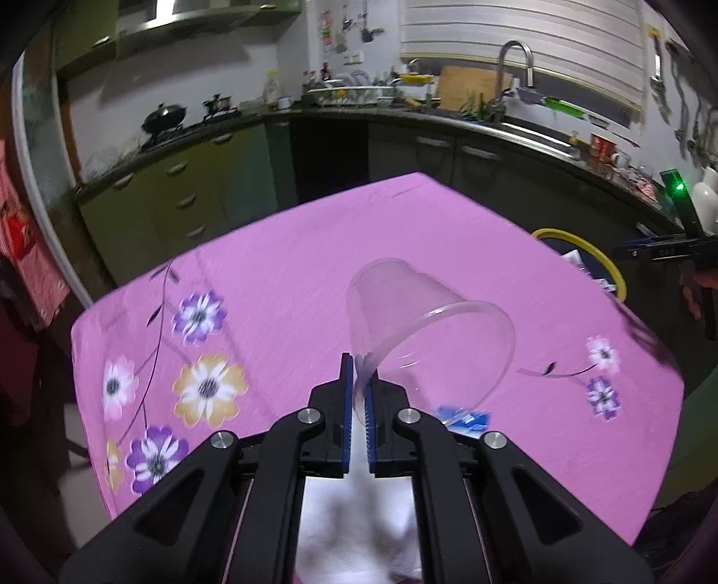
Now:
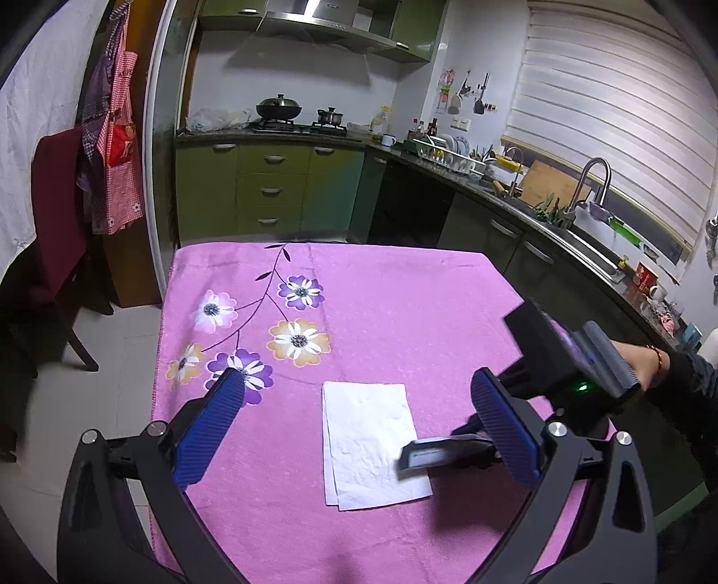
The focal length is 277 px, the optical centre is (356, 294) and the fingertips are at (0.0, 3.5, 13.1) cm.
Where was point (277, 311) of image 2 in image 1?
[176, 357]
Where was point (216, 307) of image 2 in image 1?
[117, 380]
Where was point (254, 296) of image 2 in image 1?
[149, 347]
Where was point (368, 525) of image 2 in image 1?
out of view
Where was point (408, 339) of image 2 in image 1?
[348, 321]
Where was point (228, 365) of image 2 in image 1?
[144, 454]
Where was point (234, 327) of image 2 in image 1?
[138, 399]
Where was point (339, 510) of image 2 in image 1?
out of view
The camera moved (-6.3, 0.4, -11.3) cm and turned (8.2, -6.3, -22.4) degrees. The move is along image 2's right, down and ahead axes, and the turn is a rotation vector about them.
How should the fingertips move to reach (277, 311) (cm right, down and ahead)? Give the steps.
Same point in image 1: (176, 357)
Lens distortion: too large to triangulate
Depth by eye ~ 34.8 cm
Right of the camera ~ -10.2 cm
Down from the camera ~ 2.2 cm
Offset = (right, down, depth) - fingertips = (-10.2, 2.2, 34.8) - (0.0, 3.5, 13.1) = (-10.2, -1.3, 21.7) cm
Between the fingers? no
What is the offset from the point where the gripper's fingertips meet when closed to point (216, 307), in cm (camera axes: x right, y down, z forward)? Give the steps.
Same point in image 1: (117, 380)
Lens distortion: too large to triangulate
Depth by eye ~ 32.6 cm
Right of the camera ~ -18.1 cm
Down from the camera ~ 1.6 cm
Offset = (right, down, depth) - fingertips = (-18.1, 1.6, 32.6) - (0.0, 3.5, 13.1) = (-18.1, -1.9, 19.5) cm
Between the fingers? no
